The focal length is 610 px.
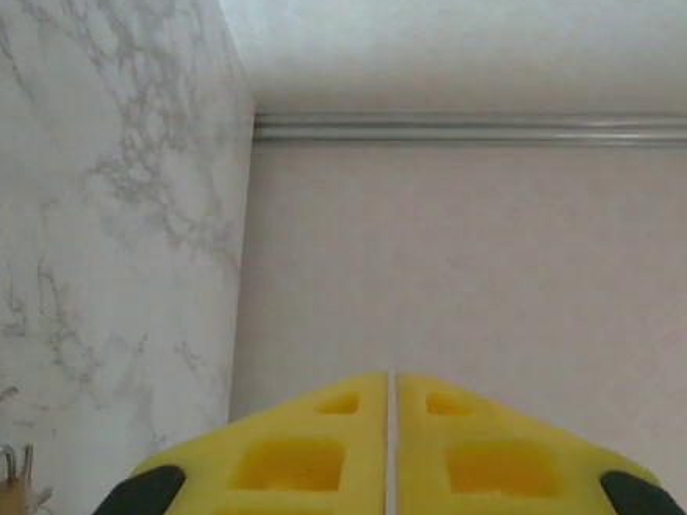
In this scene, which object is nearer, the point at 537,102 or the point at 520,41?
the point at 520,41

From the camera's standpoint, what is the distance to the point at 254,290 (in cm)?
77.6

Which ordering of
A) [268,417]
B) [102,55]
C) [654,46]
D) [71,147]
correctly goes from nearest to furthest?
1. [268,417]
2. [71,147]
3. [102,55]
4. [654,46]

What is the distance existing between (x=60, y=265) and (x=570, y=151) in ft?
2.231

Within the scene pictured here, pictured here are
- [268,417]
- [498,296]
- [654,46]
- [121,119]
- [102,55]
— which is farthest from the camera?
[498,296]

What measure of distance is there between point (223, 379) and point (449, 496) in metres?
0.617

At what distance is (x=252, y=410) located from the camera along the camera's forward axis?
2.410 ft

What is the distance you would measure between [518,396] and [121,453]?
0.475m

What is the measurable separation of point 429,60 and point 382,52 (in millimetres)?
56

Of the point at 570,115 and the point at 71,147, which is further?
the point at 570,115

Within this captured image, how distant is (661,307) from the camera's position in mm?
745

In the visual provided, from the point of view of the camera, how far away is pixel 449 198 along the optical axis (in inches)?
31.46

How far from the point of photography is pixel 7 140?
10.78 inches

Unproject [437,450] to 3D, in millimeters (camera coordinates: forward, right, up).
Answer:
(70, 11, -22)

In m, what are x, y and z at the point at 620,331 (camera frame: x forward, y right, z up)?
(0.740, 0.342, -0.091)

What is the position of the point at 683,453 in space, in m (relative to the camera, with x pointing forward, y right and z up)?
(0.699, 0.395, -0.228)

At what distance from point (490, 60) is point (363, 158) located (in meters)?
0.220

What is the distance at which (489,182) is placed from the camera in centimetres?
80.3

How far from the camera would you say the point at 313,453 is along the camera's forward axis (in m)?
0.074

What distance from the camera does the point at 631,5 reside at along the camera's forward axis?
57.1cm

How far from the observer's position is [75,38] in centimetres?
32.8

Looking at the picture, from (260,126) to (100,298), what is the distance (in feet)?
1.606

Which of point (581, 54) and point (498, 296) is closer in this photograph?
point (581, 54)
